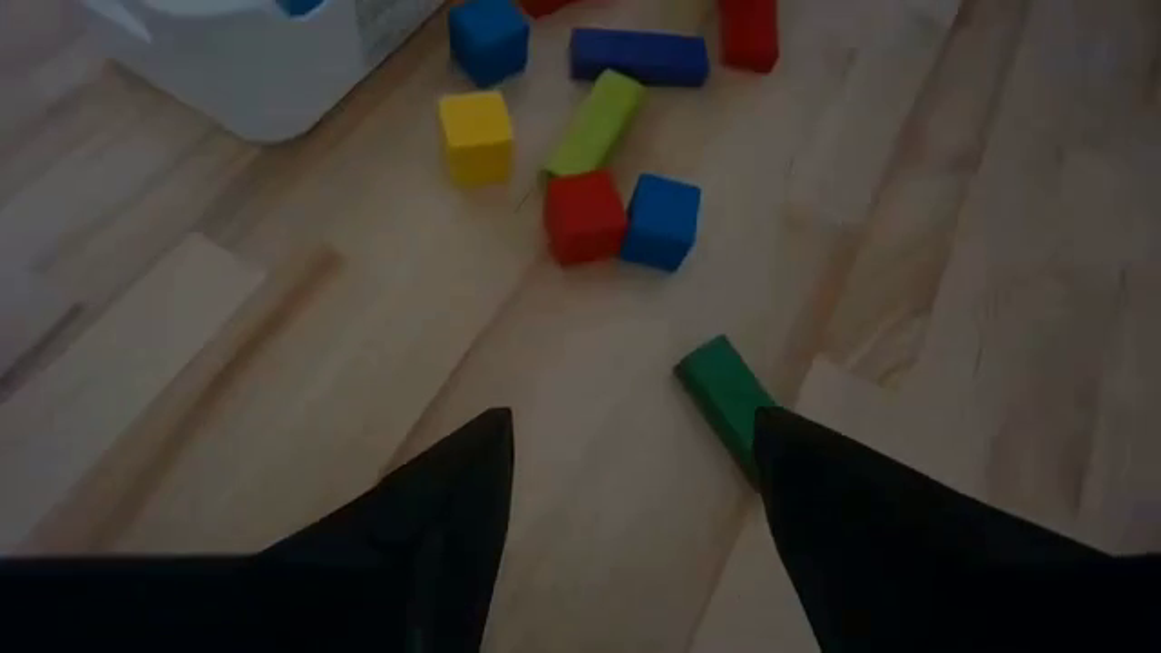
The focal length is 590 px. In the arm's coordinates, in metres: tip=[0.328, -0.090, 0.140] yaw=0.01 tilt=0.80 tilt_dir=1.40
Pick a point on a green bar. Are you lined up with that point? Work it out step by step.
Green bar: pixel (721, 385)
Where the gripper would land if lowered straight down: (546, 524)
Offset right in the image ~ 0.072 m
Offset up in the image ~ 0.056 m
Image right, in the arm's axes = (cos(yaw), sin(yaw)) = (cos(0.01), sin(0.01)) = (1.000, 0.010)
Image up, in the arm's axes = (-sin(yaw), cos(yaw)) = (-0.010, 1.000)
Move = offset right * image right + offset up * image up = 0.072 * (1.000, 0.010) + 0.056 * (-0.010, 1.000) = (0.071, 0.057) m
Target = tip + move = (0.328, -0.090) + (0.071, 0.057) = (0.399, -0.033) m
Distance to move = sqrt(0.071**2 + 0.057**2) = 0.091 m
Lined up (within 0.02 m)? 0.091 >= 0.02, so no
